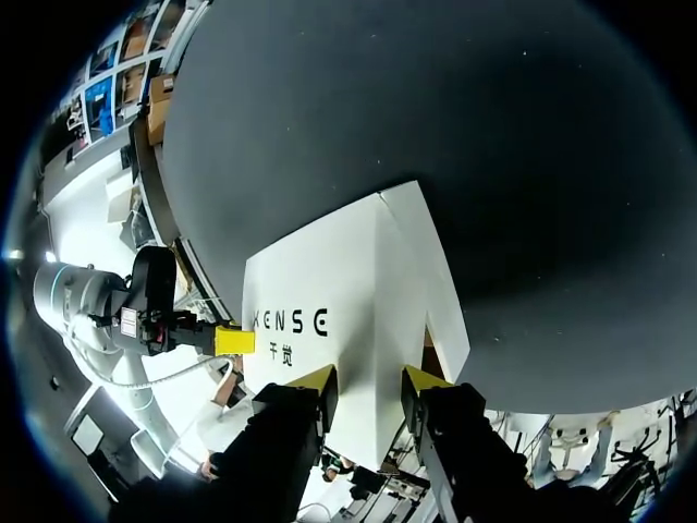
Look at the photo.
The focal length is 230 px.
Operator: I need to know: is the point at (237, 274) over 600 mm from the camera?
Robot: no
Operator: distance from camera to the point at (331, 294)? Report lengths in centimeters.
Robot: 13.2 cm
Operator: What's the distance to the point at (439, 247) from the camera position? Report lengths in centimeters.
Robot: 14.0 cm
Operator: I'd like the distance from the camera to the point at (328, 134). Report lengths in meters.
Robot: 0.142 m
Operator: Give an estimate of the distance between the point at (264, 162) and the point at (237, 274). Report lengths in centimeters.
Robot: 26.7 cm
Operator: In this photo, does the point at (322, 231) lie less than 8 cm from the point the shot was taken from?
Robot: no
